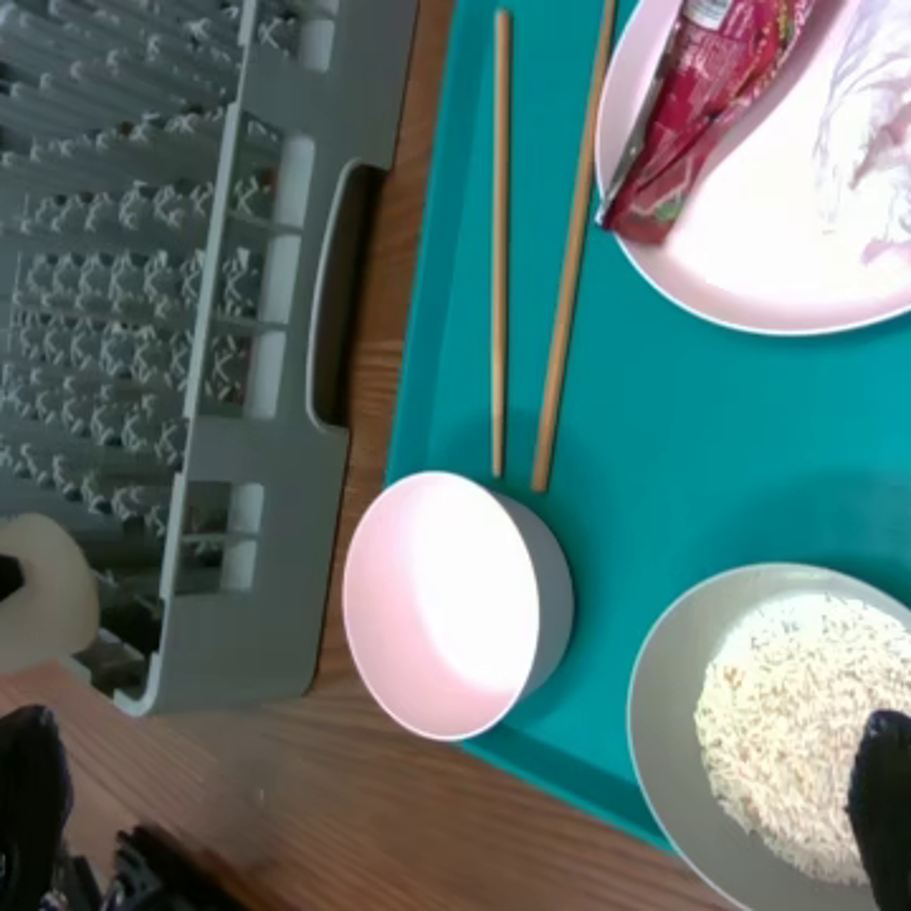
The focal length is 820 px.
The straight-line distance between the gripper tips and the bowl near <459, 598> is 30.8 centimeters.
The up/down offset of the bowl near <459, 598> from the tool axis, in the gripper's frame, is 16.0 centimeters down.
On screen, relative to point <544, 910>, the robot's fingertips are higher.
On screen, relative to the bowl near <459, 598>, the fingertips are lower.
